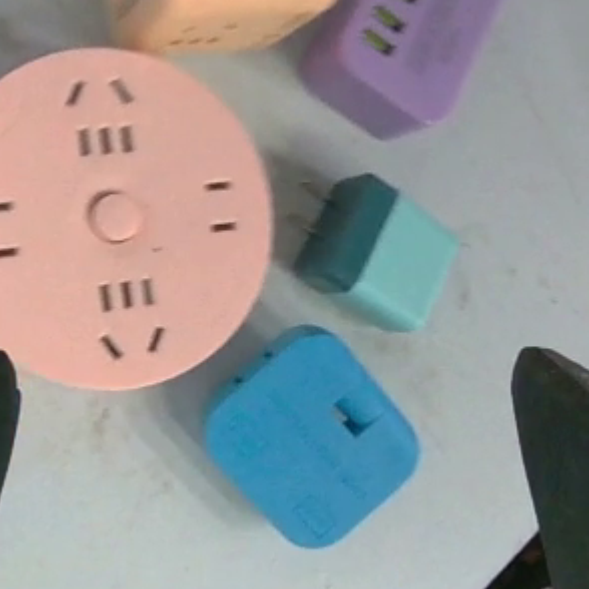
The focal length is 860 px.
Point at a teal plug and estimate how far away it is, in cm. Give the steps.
Pixel: (379, 251)
Opposite edges: (320, 216), (440, 290)
Apparent span = sqrt((440 - 320)^2 + (290 - 216)^2) = 141 px
True span: about 4.9 cm
Distance from the camera = focal length * true span / apparent span = 860 * 4.9 / 141 = 29.9 cm
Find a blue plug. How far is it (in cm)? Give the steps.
Pixel: (309, 431)
Opposite edges: (246, 497), (373, 380)
Apparent span = sqrt((373 - 246)^2 + (497 - 380)^2) = 173 px
True span: about 5.6 cm
Distance from the camera = focal length * true span / apparent span = 860 * 5.6 / 173 = 27.8 cm
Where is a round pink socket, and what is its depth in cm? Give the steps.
Pixel: (103, 195)
Opposite edges: (102, 49), (102, 389)
Apparent span = 389 - 49 = 340 px
True span: about 9.9 cm
Distance from the camera = focal length * true span / apparent span = 860 * 9.9 / 340 = 25.0 cm
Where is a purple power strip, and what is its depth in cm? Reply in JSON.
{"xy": [391, 55], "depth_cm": 29.4}
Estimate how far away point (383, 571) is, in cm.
31.8
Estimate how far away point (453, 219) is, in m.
0.339
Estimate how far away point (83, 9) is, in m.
0.280
